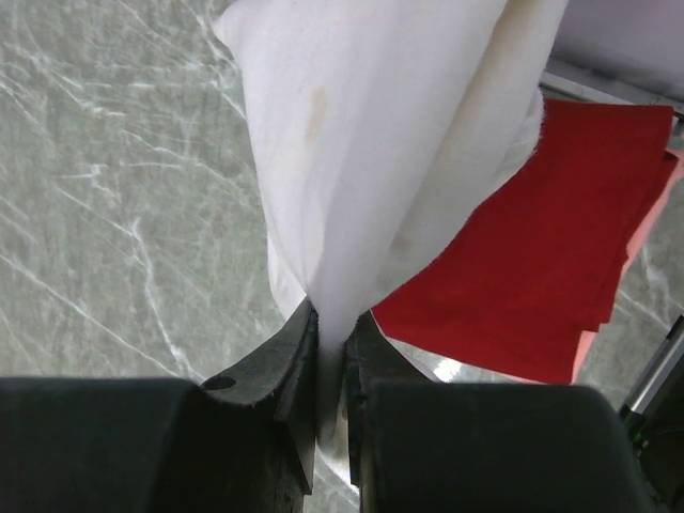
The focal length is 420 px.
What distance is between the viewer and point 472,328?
33.2cm

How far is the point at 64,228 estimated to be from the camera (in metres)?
0.44

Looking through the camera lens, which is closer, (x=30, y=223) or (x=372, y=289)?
(x=372, y=289)

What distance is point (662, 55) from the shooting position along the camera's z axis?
297mm

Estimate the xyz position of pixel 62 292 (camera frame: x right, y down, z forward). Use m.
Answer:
(-0.320, 0.042, 0.461)

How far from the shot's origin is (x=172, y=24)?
1.221 feet

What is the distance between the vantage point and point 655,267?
0.36 metres

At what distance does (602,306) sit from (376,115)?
0.31 meters

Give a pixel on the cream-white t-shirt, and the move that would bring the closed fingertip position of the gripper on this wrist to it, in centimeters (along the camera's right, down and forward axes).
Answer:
(363, 139), offset (0.9, -4.8, -4.0)

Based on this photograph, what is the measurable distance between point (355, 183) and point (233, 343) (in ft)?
1.22

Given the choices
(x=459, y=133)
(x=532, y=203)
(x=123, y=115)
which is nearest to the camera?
(x=459, y=133)

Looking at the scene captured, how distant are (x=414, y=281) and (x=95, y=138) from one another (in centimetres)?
34.0

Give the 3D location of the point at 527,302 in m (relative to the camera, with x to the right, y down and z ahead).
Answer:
(0.139, 0.038, 0.330)

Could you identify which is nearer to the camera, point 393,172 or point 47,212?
point 393,172

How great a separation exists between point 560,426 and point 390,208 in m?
0.09

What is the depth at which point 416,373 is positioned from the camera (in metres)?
0.08

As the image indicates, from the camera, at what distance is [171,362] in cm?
46.2

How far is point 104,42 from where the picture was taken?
0.39 m
